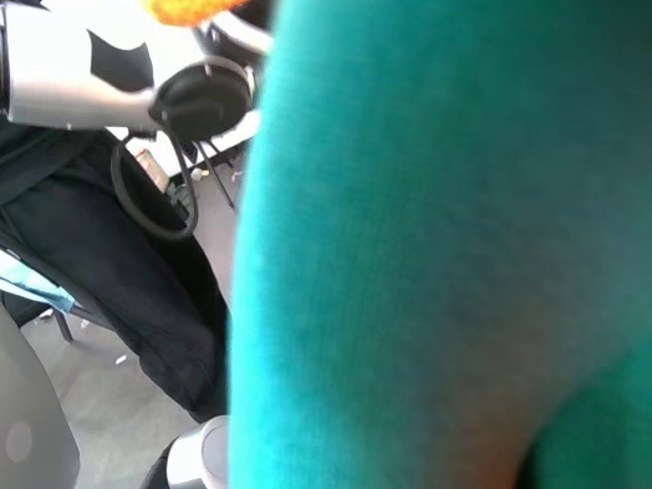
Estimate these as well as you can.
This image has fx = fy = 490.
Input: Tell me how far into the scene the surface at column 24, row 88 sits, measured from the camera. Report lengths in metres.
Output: 0.288 m
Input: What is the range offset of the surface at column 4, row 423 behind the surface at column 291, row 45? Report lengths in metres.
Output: 0.137 m
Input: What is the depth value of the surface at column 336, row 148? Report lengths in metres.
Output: 0.054 m
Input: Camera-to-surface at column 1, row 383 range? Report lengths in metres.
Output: 0.197 m
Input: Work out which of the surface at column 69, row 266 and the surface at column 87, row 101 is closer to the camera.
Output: The surface at column 87, row 101
